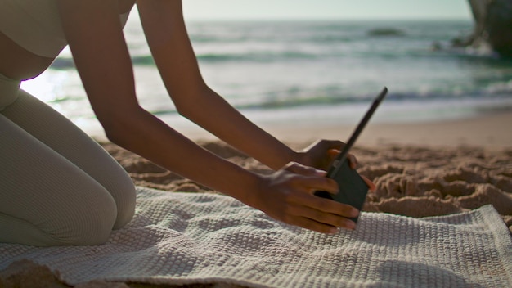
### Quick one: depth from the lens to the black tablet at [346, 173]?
1.333 meters.

